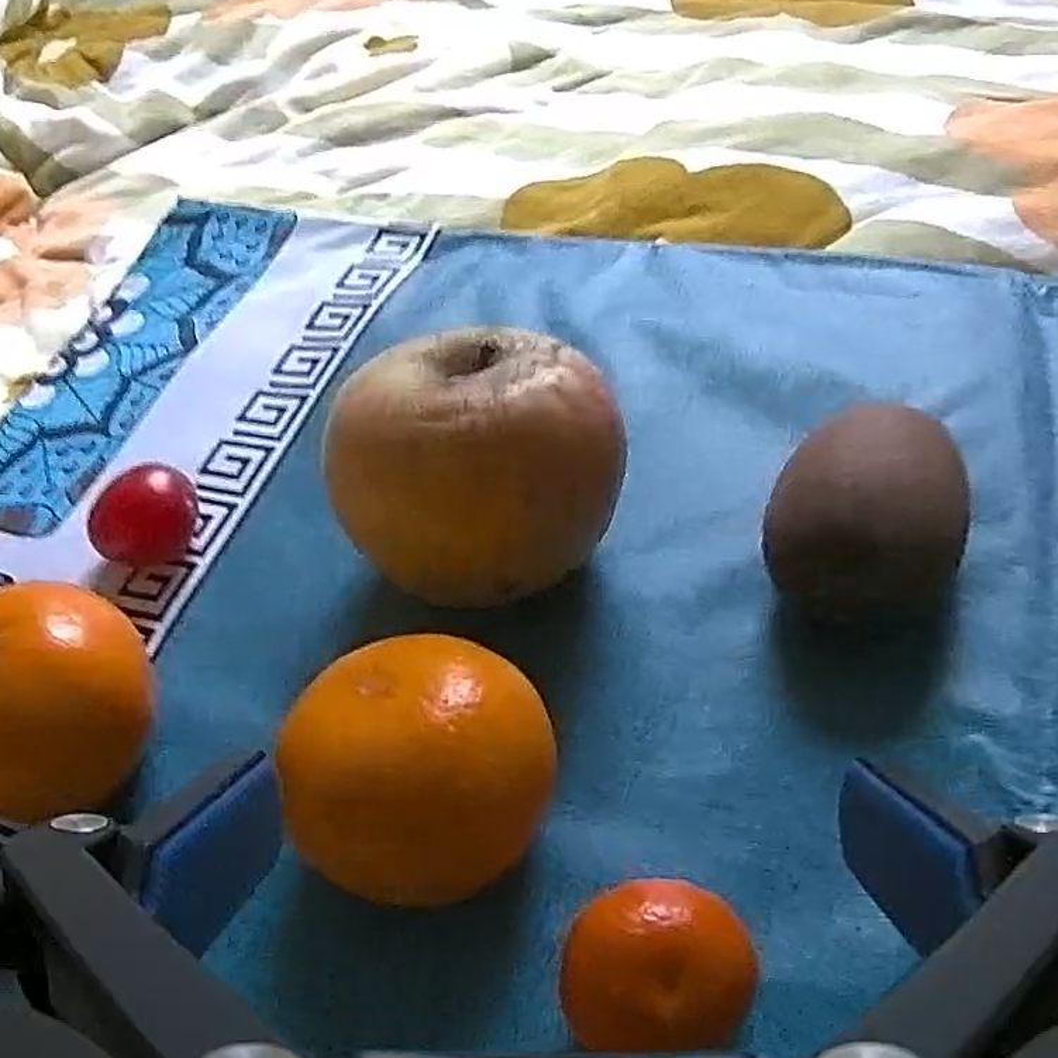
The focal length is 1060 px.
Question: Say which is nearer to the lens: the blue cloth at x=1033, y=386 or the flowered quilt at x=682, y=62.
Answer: the blue cloth

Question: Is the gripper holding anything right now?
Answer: No, its jaws are open and it isn't holding anything.

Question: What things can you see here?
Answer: Three orange citrus fruits, an apple, a small shiny red fruit, a brown egg-shaped object, a blue sheet, patterned fabric and gripper jaws.

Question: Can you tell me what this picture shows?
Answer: An open gripper reaches over several round fruits and a brown egg-shaped object on a blue sheet, with a patterned fabric behind them.

